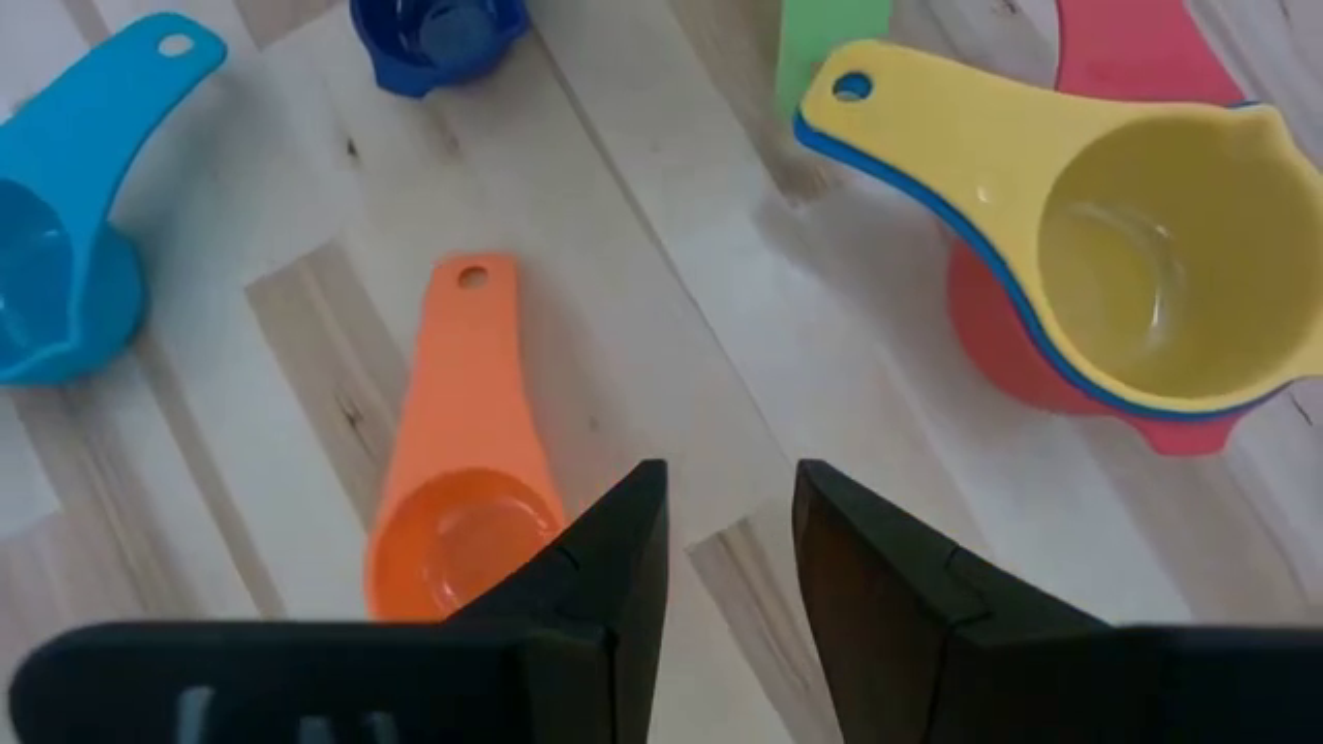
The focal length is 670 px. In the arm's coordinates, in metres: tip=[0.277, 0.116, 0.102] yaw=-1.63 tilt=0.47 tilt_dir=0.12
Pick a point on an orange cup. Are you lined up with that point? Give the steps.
Orange cup: pixel (459, 507)
Spot straight below the gripper: (737, 468)
Gap right in the image ≈ -0.082 m
Gap up in the image ≈ -0.012 m
Image right, in the arm's axes = (cos(yaw), sin(yaw)) = (cos(-1.63), sin(-1.63)) = (-0.059, -0.998)
Image up, in the arm's axes = (-sin(yaw), cos(yaw)) = (0.998, -0.059)
Move = gap right · image right + gap up · image up = -0.082 · (-0.059, -0.998) + (-0.012) · (0.998, -0.059) = (-0.007, 0.083) m
Goal = tip + move = (0.277, 0.116) + (-0.007, 0.083) = (0.270, 0.199) m
Length of the move = √((-0.007)² + 0.083²) = 0.083 m
Lined up (within 0.02 m)? 0.083 ≥ 0.02, so no
